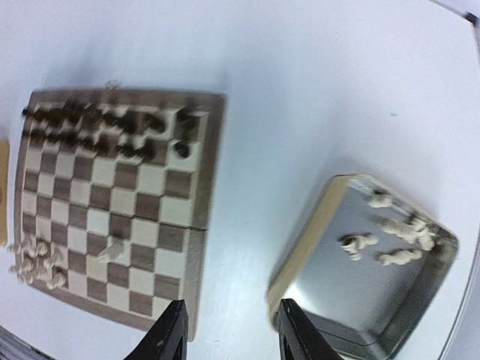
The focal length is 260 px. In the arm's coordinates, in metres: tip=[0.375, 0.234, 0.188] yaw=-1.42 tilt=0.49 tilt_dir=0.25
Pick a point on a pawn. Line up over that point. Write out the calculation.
Pawn: pixel (58, 280)
Spot straight below the gripper: (243, 231)
Gap right in the picture: about -0.238 m
Gap up in the picture: about -0.069 m
Picture right, in the arm's axes = (cos(yaw), sin(yaw)) = (cos(-1.42), sin(-1.42)) = (0.150, -0.989)
Picture up, in the arm's axes = (-sin(yaw), cos(yaw)) = (0.989, 0.150)
Move = gap right * picture right + gap up * picture up = -0.238 * (0.150, -0.989) + (-0.069) * (0.989, 0.150) = (-0.104, 0.225) m
Target = tip + move = (0.375, 0.234) + (-0.104, 0.225) = (0.271, 0.459) m
Distance to move = sqrt((-0.104)^2 + 0.225^2) = 0.248 m
Lined up to begin with (within 0.02 m)? 0.248 >= 0.02, so no
